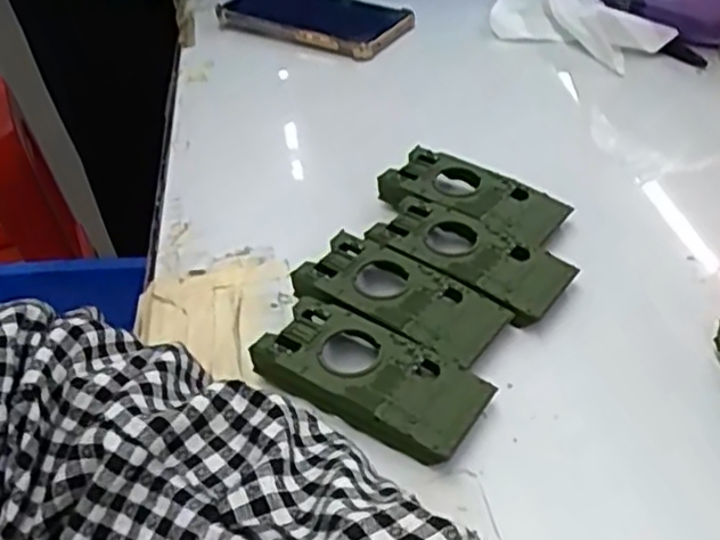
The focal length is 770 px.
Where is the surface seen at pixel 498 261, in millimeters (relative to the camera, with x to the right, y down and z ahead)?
(71, -4, 394)

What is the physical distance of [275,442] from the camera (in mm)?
231

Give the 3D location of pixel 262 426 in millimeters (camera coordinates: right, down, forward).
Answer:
(-30, 49, 239)

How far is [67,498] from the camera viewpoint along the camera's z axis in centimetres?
23.4

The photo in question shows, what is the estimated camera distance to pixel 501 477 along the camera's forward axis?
0.32 metres

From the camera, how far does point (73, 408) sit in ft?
0.84

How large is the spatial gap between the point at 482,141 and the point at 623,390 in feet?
1.30

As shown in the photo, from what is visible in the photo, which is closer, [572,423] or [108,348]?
[108,348]

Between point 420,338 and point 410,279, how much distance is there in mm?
36

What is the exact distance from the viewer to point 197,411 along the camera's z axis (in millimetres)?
240

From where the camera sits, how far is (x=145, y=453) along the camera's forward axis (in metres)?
0.23

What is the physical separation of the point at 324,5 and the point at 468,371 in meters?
0.48

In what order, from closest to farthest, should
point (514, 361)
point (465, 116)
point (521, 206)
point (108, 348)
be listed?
point (108, 348) < point (514, 361) < point (521, 206) < point (465, 116)

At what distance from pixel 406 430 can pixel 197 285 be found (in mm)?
158

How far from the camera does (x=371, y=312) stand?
36.7 centimetres

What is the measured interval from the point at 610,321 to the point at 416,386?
109mm

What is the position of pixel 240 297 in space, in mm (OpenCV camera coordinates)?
(-63, 15, 405)

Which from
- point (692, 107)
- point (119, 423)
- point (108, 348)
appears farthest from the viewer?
point (692, 107)

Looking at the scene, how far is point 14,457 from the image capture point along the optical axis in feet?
0.82

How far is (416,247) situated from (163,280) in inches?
5.50

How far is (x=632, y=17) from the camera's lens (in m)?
0.57

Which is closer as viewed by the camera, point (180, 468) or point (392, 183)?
point (180, 468)

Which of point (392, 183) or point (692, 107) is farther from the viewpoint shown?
point (692, 107)
